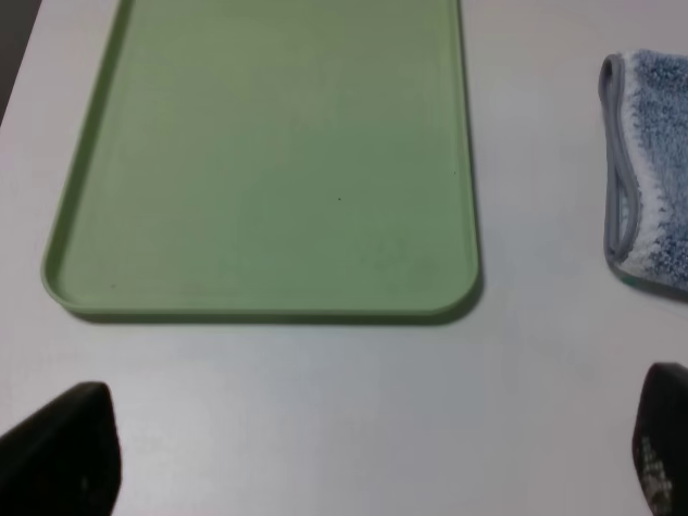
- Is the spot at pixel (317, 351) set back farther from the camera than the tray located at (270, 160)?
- no
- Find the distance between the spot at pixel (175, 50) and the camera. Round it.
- Roughly 51 cm from the viewpoint.
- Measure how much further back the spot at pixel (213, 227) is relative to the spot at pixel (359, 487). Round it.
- About 8 cm further away.
